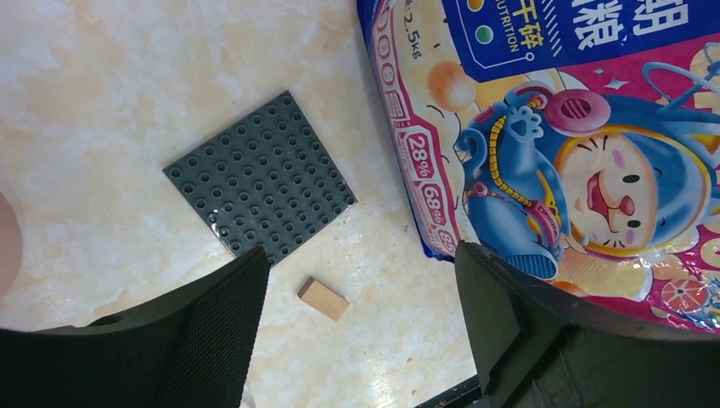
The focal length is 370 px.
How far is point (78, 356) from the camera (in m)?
0.049
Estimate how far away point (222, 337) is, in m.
0.097
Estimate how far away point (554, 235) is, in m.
0.251
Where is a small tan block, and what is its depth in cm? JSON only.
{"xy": [316, 295], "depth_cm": 37.1}
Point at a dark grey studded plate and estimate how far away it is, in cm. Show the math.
Location: (258, 180)
Endpoints: (207, 224), (323, 148)
Size in pixels = sqrt((323 - 207)**2 + (224 - 148)**2) = 139 px
True size ~ 12.6 cm
Distance = focal length * true size / size in pixels = 370 * 12.6 / 139 = 33.5 cm
